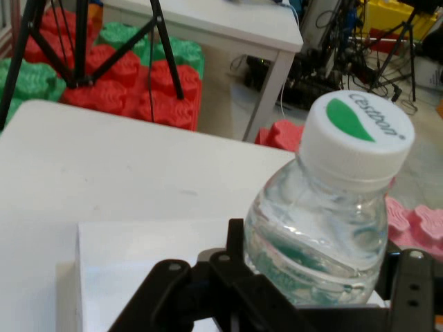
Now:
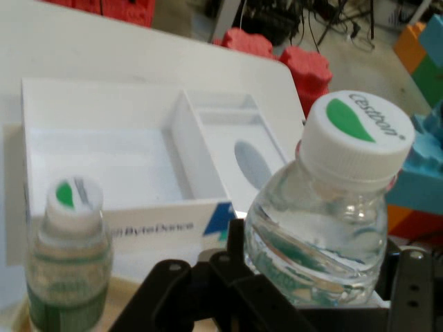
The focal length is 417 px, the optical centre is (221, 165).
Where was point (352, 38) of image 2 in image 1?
[394, 101]
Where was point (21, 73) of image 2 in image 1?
[75, 197]
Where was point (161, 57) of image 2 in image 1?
[212, 164]
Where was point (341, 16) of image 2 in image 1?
[381, 80]
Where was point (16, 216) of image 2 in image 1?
out of view
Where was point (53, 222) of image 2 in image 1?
out of view
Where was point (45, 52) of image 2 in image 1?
[99, 169]
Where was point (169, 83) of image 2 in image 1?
[221, 195]
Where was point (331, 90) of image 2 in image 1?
hidden
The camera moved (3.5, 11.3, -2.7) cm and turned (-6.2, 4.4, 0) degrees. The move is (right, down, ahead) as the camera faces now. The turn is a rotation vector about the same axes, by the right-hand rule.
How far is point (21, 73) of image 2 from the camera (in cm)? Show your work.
In image 1: (75, 197)
Lens distortion: small
Corrected for the turn = (75, 197) rotated by (6.2, -4.4, 0) degrees = (38, 152)
Parallax in y = 152 - 73 = 79 px
Pixels from centre = 152 - 165 = -13 px
Depth = (focal length × move down - pixels from centre × move ahead) / parallax = (417 × 11.3 - (-13) × (-2.7)) / 79 = (4712.1 - 35.1) / 79 = 4677 / 79 = 59.2 cm
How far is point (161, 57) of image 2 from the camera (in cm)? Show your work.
In image 1: (212, 164)
Lens distortion: small
Corrected for the turn = (212, 164) rotated by (6.2, -4.4, 0) degrees = (180, 119)
Parallax in y = 119 - 57 = 62 px
Pixels from centre = 119 - 165 = -46 px
Depth = (focal length × move down - pixels from centre × move ahead) / parallax = (417 × 11.3 - (-46) × (-2.7)) / 62 = (4712.1 - 124.2) / 62 = 4587.9 / 62 = 74.0 cm
